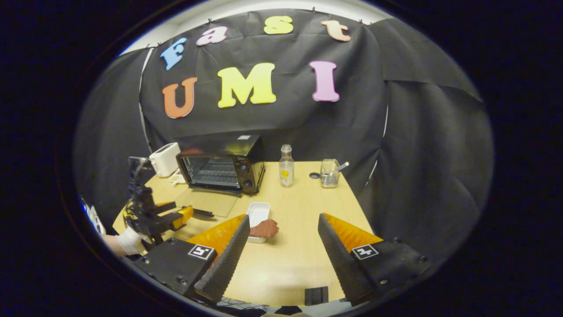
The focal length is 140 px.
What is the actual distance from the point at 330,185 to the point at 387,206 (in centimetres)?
55.6

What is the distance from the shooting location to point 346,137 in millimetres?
816

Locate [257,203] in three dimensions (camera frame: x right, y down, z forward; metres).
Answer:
(-0.085, 0.161, 0.462)

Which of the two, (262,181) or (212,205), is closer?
(212,205)

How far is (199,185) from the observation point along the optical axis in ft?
1.817

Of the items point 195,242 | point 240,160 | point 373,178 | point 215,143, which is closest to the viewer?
point 195,242

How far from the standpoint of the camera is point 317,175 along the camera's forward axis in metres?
0.670

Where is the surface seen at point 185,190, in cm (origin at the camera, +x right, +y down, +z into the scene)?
(-47.8, 15.9, 56.8)

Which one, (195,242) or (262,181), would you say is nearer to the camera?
(195,242)

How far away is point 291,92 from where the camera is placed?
2.347ft

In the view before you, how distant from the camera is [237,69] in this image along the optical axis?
2.123 ft

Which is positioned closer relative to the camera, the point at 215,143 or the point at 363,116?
the point at 215,143

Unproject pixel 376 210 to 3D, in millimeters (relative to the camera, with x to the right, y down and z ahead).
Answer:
(694, 405, 810)

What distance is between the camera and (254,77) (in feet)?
2.224

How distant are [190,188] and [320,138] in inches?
31.39

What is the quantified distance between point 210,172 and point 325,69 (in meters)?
0.899

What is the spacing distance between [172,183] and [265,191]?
0.539m

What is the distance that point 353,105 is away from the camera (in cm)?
72.2

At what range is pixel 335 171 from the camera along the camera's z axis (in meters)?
0.558

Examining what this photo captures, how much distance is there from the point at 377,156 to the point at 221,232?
1.057 metres

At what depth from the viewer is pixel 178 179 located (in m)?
0.617

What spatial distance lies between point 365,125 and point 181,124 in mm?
1234

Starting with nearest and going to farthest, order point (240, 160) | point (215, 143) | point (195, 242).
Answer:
1. point (195, 242)
2. point (240, 160)
3. point (215, 143)
